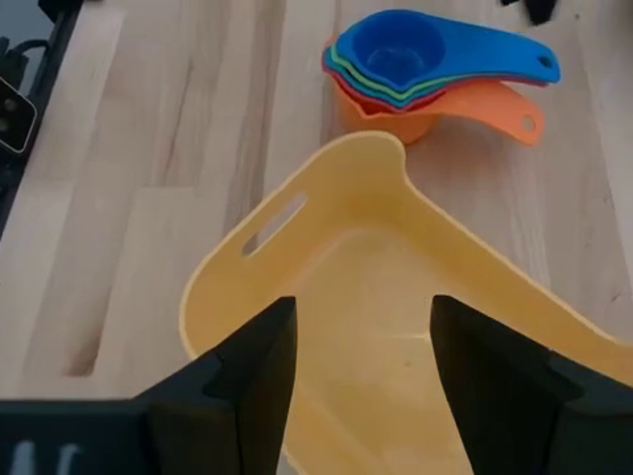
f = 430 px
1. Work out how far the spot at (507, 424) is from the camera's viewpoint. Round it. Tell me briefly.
Close to 0.07 m.
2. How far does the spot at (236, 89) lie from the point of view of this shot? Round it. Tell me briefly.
Depth: 0.34 m.
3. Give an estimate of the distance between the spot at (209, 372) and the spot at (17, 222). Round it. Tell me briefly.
My estimate is 0.32 m.
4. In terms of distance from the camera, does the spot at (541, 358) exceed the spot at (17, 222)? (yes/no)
No.
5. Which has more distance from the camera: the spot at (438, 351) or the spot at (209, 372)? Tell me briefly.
That's the spot at (438, 351).
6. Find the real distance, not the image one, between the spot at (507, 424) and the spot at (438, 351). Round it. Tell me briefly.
Close to 0.03 m.
